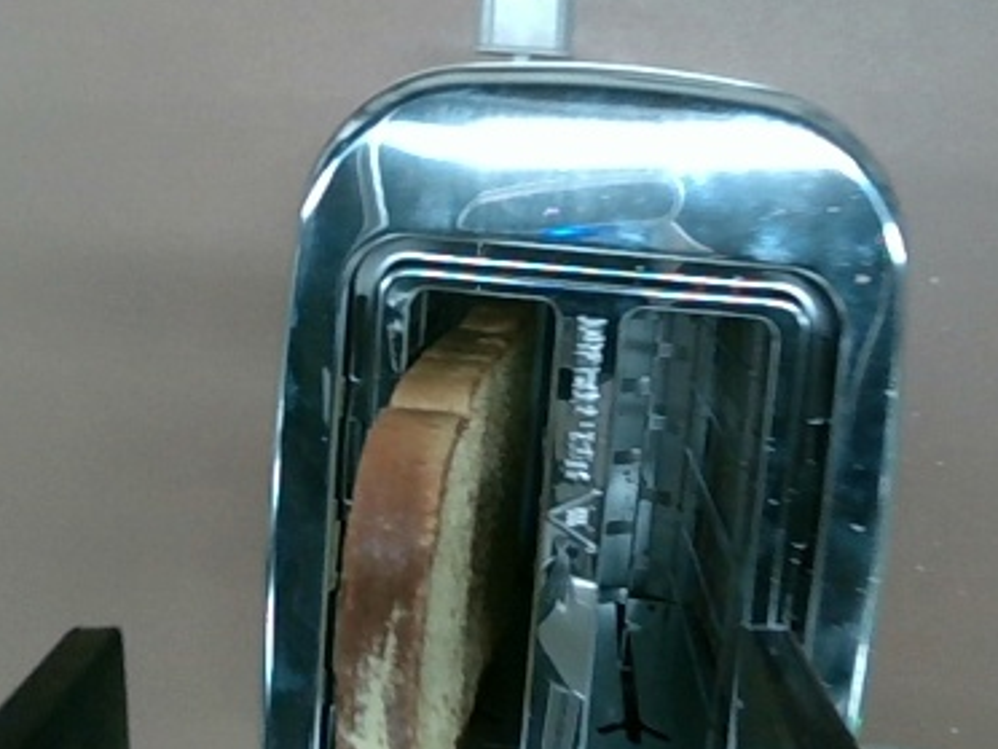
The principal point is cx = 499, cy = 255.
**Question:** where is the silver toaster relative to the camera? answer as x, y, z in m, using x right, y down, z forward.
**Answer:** (0.046, -0.006, 0.245)

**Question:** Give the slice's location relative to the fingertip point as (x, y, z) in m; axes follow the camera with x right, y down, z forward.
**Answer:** (-0.004, -0.002, 0.047)

